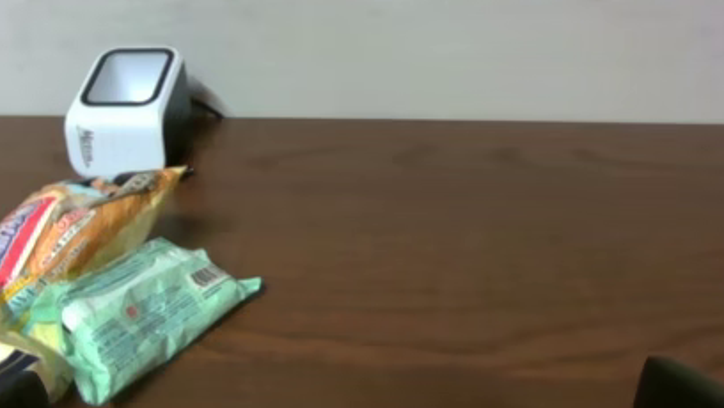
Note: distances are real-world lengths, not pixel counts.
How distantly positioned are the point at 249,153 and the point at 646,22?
0.394 m

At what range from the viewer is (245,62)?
591mm

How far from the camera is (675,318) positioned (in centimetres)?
35.1

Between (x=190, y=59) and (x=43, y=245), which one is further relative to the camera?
(x=190, y=59)

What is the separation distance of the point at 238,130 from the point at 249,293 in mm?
268

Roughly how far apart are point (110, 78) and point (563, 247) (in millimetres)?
408

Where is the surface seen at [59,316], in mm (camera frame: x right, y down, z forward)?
(-157, 58, 289)

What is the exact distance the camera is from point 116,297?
0.302m

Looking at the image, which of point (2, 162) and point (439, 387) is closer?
point (439, 387)

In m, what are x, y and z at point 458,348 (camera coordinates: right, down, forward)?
(0.054, 0.082, 0.329)

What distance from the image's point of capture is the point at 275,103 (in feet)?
2.011

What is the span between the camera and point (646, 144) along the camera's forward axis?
55.5 centimetres

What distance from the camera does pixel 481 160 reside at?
528 mm

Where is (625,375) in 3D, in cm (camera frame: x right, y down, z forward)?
(14.0, 9.1, 31.2)

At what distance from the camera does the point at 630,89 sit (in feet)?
1.930

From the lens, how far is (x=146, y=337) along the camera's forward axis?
0.986 ft

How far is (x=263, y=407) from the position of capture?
0.958 ft

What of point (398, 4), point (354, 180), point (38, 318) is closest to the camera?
point (38, 318)

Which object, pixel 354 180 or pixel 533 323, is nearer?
pixel 533 323

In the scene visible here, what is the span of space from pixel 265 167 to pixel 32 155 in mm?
237

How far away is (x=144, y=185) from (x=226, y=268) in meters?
0.078

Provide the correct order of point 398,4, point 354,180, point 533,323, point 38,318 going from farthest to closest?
point 398,4 → point 354,180 → point 533,323 → point 38,318

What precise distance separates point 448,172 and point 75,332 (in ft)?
1.076
